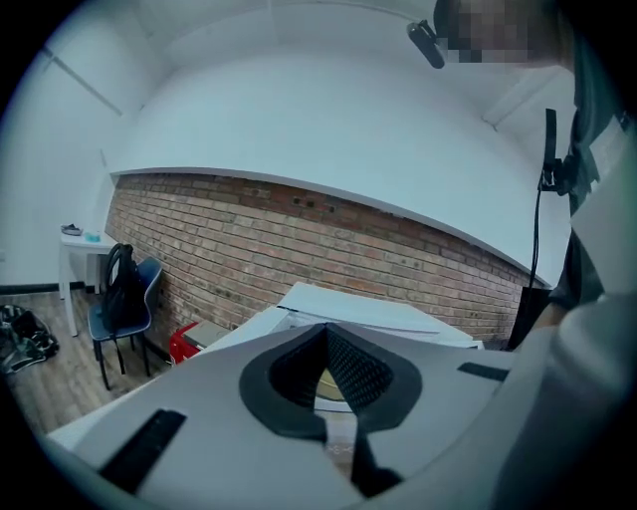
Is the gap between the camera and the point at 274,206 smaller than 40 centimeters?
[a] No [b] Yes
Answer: [a]
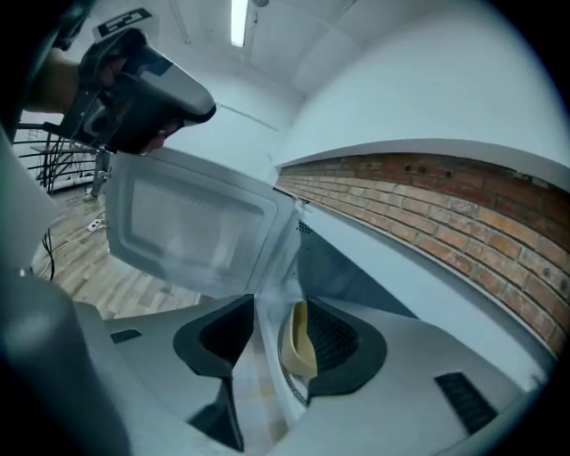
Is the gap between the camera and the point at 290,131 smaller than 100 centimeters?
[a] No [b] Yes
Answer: [a]
